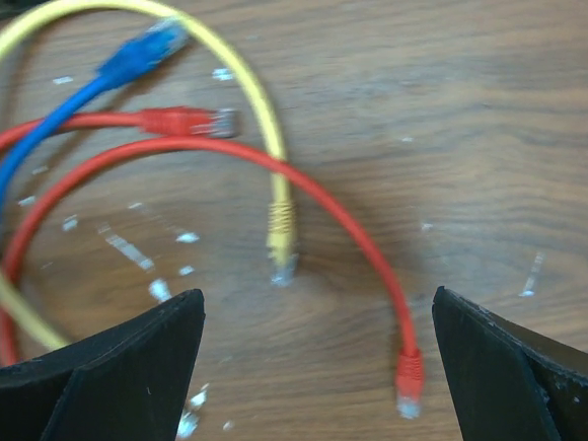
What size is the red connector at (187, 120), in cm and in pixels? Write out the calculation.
Actual size ~ 4.5 cm
Endpoints: (141, 119), (238, 123)
Size in the image = sqrt((238 - 141)**2 + (123 - 119)**2) = 97 px
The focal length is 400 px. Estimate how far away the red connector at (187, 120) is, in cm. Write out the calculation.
Distance from the camera = focal length * actual size / size in the image = 400 * 4.5 / 97 = 18.6 cm
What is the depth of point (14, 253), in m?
0.218
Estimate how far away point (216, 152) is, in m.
0.199
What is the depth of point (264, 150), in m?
0.197
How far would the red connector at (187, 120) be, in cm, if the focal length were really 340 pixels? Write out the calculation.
Distance from the camera = focal length * actual size / size in the image = 340 * 4.5 / 97 = 15.8 cm
